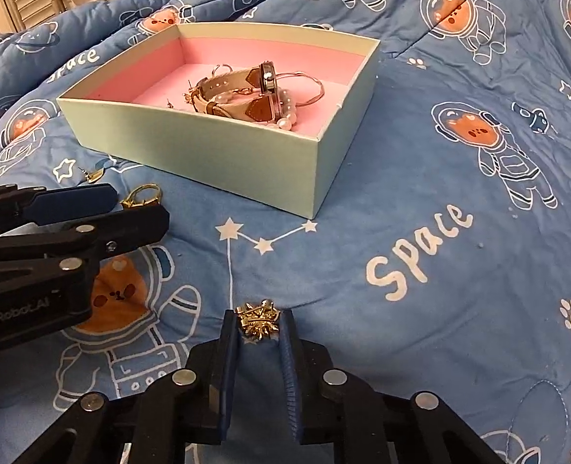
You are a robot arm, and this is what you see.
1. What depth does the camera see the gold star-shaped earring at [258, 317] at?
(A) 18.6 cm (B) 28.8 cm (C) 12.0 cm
C
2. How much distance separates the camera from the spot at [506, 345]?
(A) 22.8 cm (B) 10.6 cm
B
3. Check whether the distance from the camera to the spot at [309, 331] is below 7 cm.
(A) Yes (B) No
B
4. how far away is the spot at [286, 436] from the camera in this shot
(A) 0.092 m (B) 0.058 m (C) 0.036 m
A
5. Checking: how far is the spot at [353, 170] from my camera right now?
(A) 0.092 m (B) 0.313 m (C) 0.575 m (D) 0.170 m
D
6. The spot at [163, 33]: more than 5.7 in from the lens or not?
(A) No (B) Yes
B
